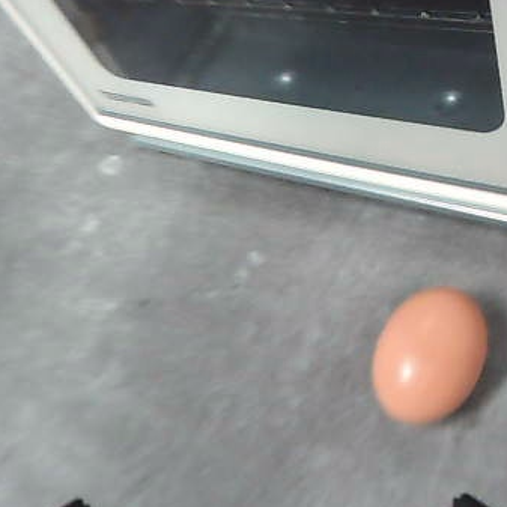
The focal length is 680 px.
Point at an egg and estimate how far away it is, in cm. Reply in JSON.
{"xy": [431, 346], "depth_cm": 26.6}
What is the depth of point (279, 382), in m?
0.324
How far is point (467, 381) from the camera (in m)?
0.267
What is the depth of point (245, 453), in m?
0.314
